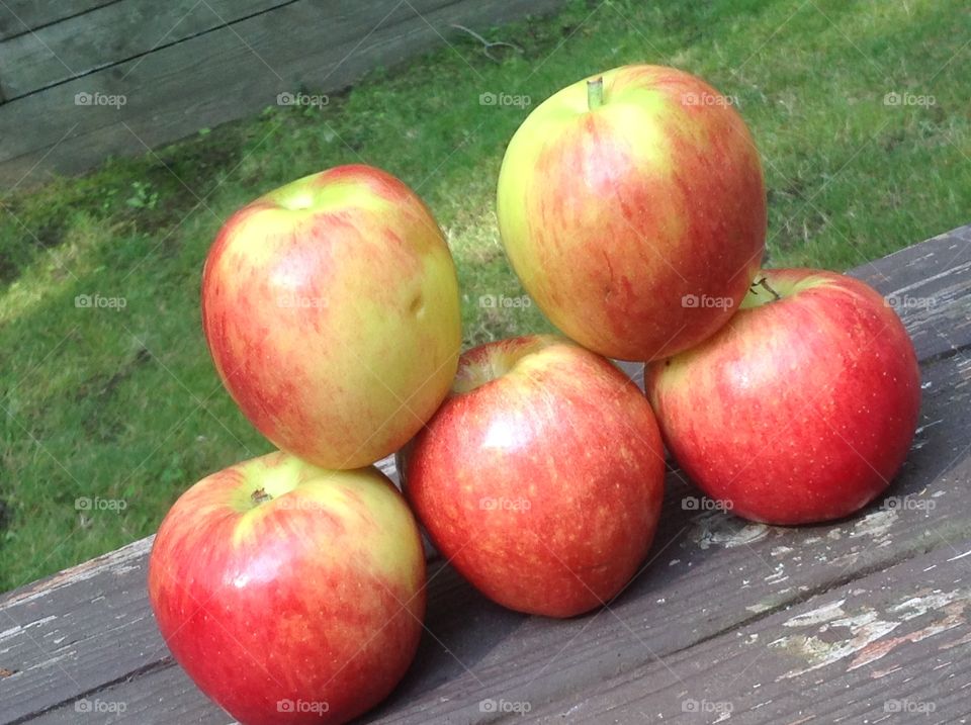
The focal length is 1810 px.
[request] Compute the depth of the stack of apple located at (x=513, y=405) in camera coordinates.
a. 0.315 m b. 0.497 m
[reply] b
[request] What's the camera depth reading for the apple located at (x=333, y=313)?
a. 0.479 m b. 0.981 m
[reply] a
[request] depth from camera for pixel (x=576, y=310)
a. 0.271 m b. 0.507 m
[reply] b
[request] So how far away from us is pixel (x=667, y=550) in this picture?
a. 0.344 m b. 0.527 m c. 0.807 m d. 0.225 m
[reply] b
[request] distance from camera to pixel (x=398, y=239)?
a. 0.958 m b. 0.491 m
[reply] b
[request] What depth does the camera see pixel (x=704, y=529) at?
a. 1.130 m b. 0.250 m c. 0.532 m
[reply] c
